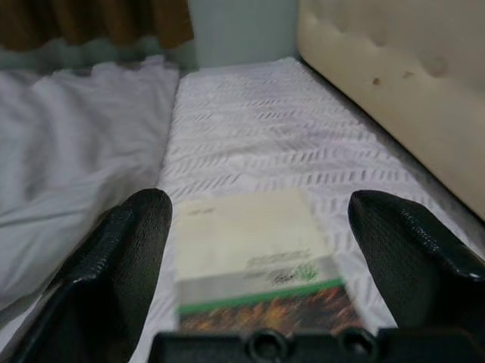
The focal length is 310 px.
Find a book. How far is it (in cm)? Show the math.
Location: (256, 268)
Endpoints: (177, 272), (332, 259)
Apparent size = sqrt((332 - 177)**2 + (272 - 259)**2) = 156 px
True size ~ 19.7 cm
Depth = focal length * true size / apparent size = 310 * 19.7 / 156 = 39.1 cm
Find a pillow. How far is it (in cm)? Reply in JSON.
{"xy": [85, 134], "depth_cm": 64.5}
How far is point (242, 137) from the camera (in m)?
0.64
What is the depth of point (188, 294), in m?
0.36
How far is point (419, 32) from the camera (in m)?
0.47
